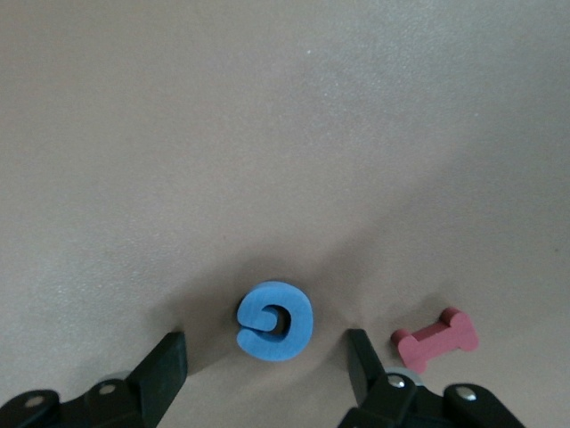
> What's the distance from my viewpoint to the blue letter near (275, 320)? Use cm. Format: JSON
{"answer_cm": 14.1}
> Depth reading at the point at (295, 242)? Use cm. Format: JSON
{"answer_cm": 14.6}
> Distance of the point at (202, 342) from the lens? Use cm. Format: JSON
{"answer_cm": 14.9}
> depth of the point at (12, 278)
Use cm. Format: JSON
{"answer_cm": 14.6}
> In this picture, how far from the camera is the point at (187, 193)? Use cm. Format: JSON
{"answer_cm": 14.4}
> How far is the point at (61, 156) from where the picture was taken? Use cm. Format: JSON
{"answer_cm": 14.2}
> What distance separates the point at (100, 290) from the camera? Use cm. Format: JSON
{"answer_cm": 14.7}
